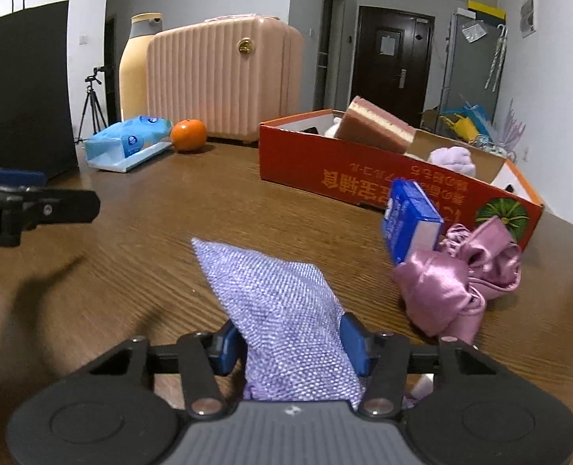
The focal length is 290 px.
Does the camera see the surface at [354, 190] at a greater distance than the surface at [474, 317]? yes
How far is the surface at [192, 61] from me, looking through this camera? 45.5 centimeters
I want to know how far the surface at [435, 102] is from the camera. 379.1 centimeters
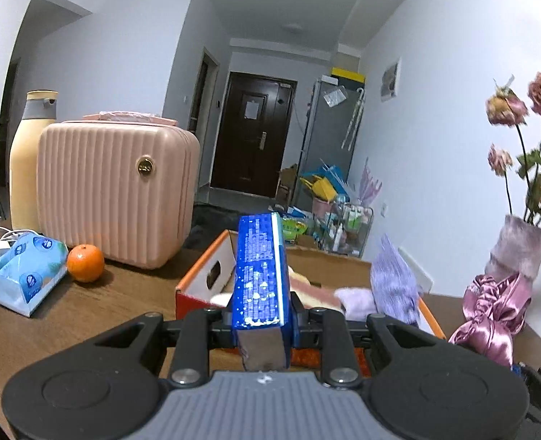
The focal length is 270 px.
Does the camera see the surface at [178, 215] at a greater distance than the surface at [327, 86]? no
How far is the surface at [339, 175] from me, looking through this camera? 258.6 centimeters
I want to know how far the surface at [104, 294] is from the camera. 33.2 centimeters
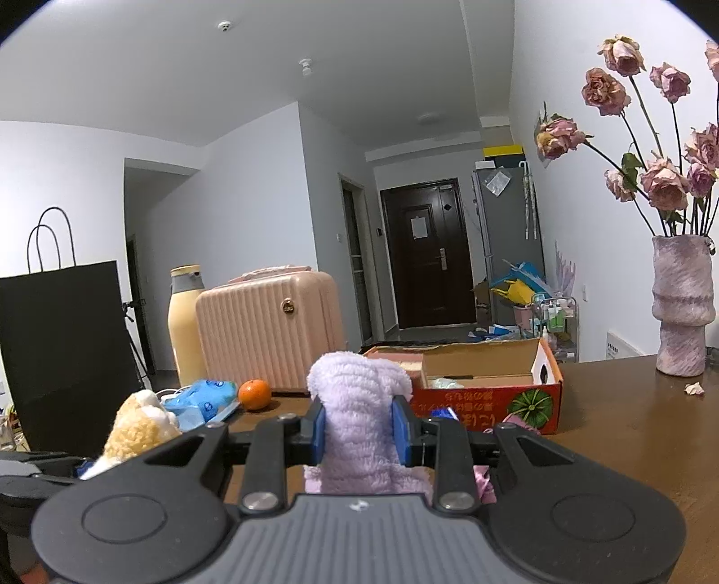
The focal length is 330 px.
Does the camera see the surface at [454, 565] at a greater distance than the surface at [330, 217]? no
How far is the surface at [408, 176] from me, looking through this camera? 462.9 centimeters
I want to know how far the surface at [389, 261] is from the camera. 499.8 centimeters
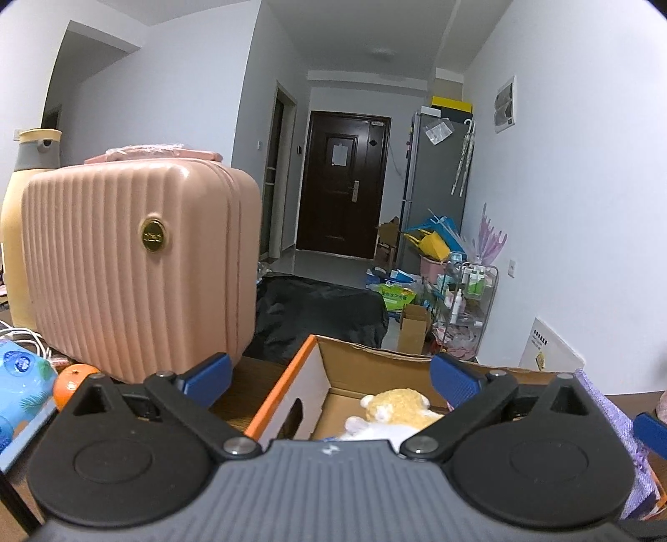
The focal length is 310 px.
Does the camera see the surface at [542, 380] at a greater distance than the surface at [348, 13]? no
How far is the surface at [219, 110] from me, looking through this camera? 221.2 centimeters
I want to know how far the surface at [91, 123] is from the camera. 234.6 centimeters
